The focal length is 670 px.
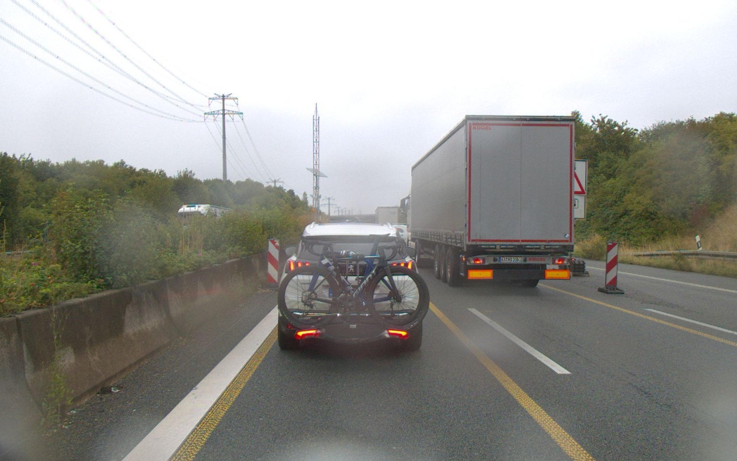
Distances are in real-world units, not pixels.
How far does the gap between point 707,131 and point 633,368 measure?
37148 mm

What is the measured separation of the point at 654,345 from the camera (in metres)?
9.03

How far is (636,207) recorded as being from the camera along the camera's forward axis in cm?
3979

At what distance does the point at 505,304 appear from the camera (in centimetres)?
1457

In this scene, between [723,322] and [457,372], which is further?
[723,322]

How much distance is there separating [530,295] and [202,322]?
818 centimetres

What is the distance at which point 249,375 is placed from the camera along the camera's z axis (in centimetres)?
703

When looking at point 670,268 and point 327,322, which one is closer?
point 327,322

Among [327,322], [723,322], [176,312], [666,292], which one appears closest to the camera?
[327,322]

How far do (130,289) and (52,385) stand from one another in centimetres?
249

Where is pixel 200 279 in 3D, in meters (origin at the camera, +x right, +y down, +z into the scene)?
(-2.75, 0.77, 11.06)

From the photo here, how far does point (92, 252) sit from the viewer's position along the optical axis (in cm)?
774

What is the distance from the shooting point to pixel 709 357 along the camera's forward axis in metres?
8.19

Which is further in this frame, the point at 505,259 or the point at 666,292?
the point at 666,292

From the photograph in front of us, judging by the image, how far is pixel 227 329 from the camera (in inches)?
399

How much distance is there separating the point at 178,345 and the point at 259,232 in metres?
9.45

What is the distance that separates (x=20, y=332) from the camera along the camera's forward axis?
5.09 meters

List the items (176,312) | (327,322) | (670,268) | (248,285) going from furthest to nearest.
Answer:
(670,268), (248,285), (176,312), (327,322)

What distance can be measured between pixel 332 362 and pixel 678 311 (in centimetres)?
856

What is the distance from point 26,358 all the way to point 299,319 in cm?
287

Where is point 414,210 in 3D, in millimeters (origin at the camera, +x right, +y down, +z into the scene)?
(1956, -819, 29062)

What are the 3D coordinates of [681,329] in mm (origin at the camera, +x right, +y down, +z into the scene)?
(4817, 1454, 10374)

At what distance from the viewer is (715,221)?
34.5 meters
